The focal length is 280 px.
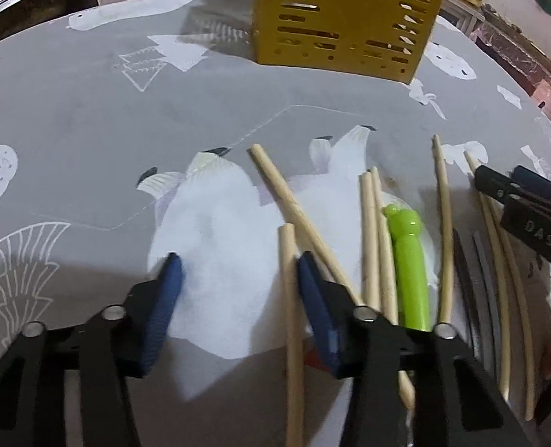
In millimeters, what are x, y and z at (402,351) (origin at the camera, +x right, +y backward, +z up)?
(38, -72, -38)

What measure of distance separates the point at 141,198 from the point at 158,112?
2.61 inches

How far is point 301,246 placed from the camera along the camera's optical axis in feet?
0.447

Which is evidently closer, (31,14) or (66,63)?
(66,63)

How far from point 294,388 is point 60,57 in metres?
0.313

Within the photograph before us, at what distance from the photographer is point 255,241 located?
13.3 cm

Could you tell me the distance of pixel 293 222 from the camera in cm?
14.1

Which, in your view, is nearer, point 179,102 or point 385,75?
point 179,102

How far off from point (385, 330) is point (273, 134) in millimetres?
130

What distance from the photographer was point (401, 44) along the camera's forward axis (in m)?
0.194

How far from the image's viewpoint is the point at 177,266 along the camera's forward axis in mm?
113

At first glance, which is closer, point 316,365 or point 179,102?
point 316,365

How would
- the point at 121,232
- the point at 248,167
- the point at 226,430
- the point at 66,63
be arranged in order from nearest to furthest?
1. the point at 226,430
2. the point at 121,232
3. the point at 248,167
4. the point at 66,63

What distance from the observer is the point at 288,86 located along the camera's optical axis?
193mm

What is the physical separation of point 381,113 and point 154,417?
9.17 inches

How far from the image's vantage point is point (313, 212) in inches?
5.73

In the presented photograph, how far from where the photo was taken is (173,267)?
0.109 m

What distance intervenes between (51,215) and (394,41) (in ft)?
0.918

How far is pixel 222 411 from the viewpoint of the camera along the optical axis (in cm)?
9.6

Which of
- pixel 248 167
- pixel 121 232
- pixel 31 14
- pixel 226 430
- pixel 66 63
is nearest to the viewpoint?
pixel 226 430

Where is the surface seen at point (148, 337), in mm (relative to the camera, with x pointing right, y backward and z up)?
(-35, -71, -34)

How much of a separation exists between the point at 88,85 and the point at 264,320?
0.675 feet

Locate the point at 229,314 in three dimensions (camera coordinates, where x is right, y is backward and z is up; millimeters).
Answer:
(-18, -115, -39)
